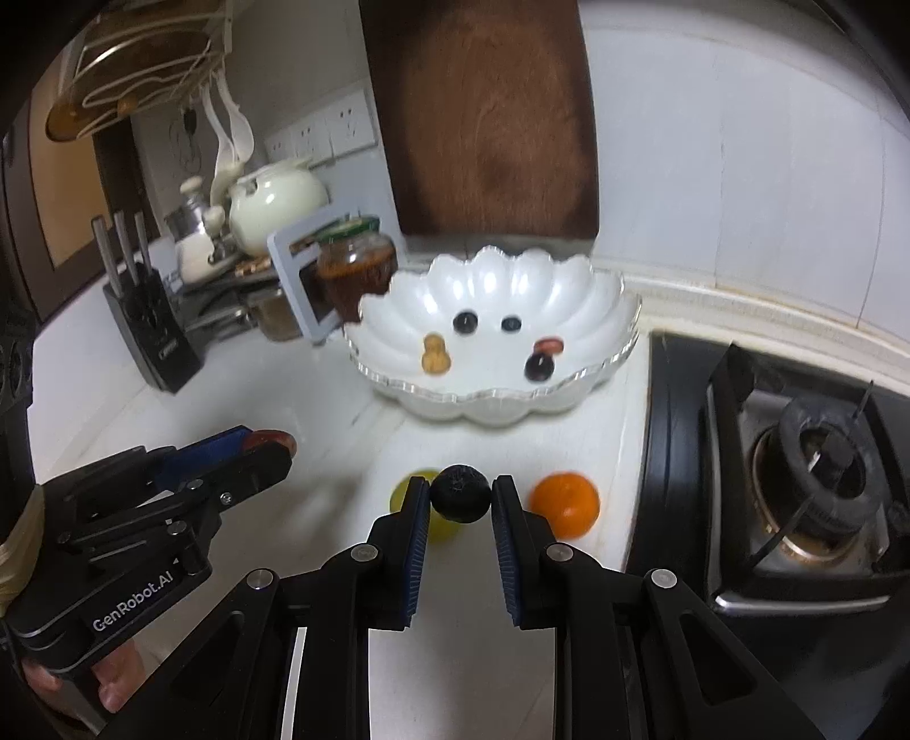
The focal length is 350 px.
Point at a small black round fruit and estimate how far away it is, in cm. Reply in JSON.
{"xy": [459, 493], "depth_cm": 11.8}
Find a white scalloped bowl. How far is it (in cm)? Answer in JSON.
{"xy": [500, 398], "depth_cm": 21.6}
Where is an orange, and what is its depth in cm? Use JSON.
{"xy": [566, 503], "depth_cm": 19.1}
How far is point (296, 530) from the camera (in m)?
0.239
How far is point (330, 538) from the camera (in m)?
0.231
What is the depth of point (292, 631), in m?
0.062
